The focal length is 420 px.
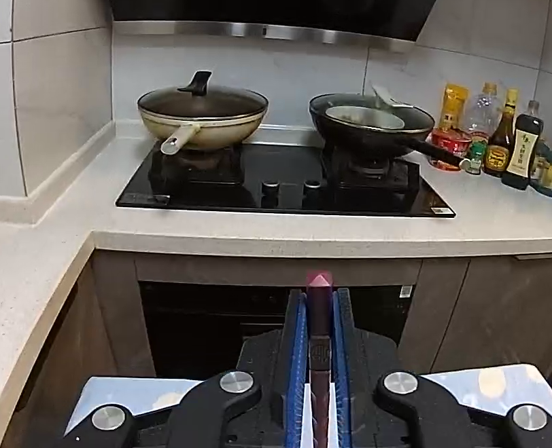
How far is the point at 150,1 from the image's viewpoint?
0.987 metres

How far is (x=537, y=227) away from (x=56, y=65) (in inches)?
47.04

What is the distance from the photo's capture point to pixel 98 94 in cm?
108.4

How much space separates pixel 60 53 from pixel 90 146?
29.9 centimetres

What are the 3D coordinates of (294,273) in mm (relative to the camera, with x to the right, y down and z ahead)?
(37, 99, 839)

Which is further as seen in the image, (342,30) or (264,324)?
(342,30)

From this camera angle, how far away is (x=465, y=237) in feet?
2.715

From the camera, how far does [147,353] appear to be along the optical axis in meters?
0.940

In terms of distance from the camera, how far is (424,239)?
81.1cm

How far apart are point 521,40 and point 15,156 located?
1519 mm

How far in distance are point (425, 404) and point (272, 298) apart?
2.665ft

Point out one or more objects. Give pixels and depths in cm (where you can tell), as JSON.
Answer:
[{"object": "blue patterned tablecloth", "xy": [495, 387], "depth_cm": 52.9}, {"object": "stove", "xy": [284, 187], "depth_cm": 98.5}, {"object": "dark red chopstick", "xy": [319, 404]}]

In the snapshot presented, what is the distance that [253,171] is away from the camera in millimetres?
1060

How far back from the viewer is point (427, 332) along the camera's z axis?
0.957 meters

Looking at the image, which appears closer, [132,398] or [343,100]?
[132,398]

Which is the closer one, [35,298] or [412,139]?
[35,298]

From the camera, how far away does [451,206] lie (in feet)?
3.157

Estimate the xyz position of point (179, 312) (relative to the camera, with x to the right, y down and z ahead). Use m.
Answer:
(-0.211, 0.194, 0.882)
